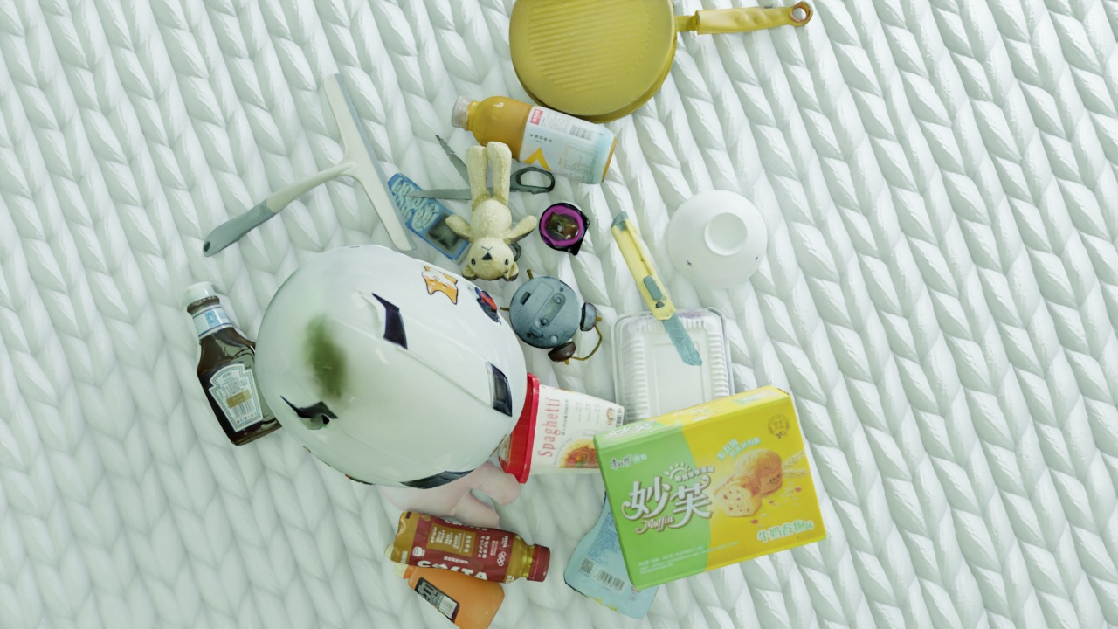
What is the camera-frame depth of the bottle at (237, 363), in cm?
95.0
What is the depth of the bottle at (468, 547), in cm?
90.6
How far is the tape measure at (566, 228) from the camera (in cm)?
93.7
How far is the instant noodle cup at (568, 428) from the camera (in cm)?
90.7
